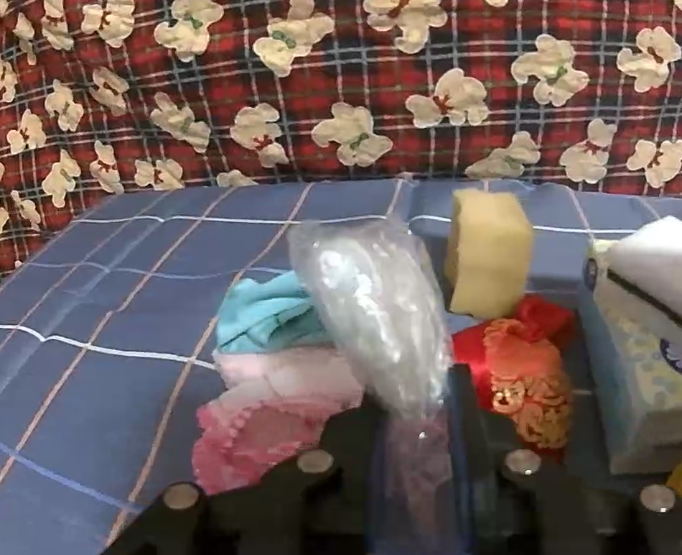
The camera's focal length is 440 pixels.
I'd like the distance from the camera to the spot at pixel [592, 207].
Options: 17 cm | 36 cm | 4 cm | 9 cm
36 cm

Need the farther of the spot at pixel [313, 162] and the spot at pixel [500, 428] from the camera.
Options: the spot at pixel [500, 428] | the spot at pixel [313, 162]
the spot at pixel [313, 162]

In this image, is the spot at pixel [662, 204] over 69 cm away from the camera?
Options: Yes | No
No

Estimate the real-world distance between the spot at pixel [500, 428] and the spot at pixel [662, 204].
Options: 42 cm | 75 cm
42 cm

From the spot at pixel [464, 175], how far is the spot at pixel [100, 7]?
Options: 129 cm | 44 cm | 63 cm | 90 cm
44 cm

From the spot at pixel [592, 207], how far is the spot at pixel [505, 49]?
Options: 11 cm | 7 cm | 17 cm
17 cm

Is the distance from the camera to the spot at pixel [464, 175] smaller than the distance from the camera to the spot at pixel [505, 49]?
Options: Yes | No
No

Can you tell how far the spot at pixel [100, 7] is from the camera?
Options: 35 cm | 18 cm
35 cm

